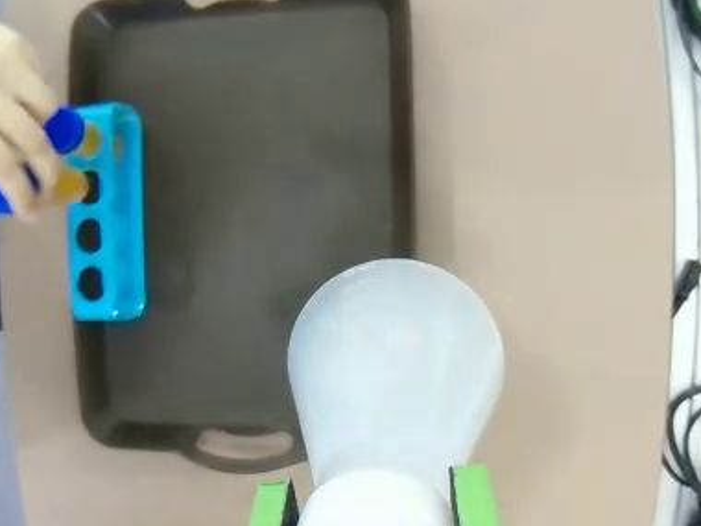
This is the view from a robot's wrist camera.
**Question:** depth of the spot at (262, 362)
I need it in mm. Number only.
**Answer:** 547

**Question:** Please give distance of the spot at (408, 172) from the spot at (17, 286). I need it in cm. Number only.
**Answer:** 36.7

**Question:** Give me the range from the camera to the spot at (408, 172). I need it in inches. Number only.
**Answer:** 19.9

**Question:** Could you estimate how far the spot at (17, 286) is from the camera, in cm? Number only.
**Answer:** 56.8

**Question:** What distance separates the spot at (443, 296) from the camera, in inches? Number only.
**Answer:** 9.3

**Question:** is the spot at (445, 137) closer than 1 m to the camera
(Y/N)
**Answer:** Y

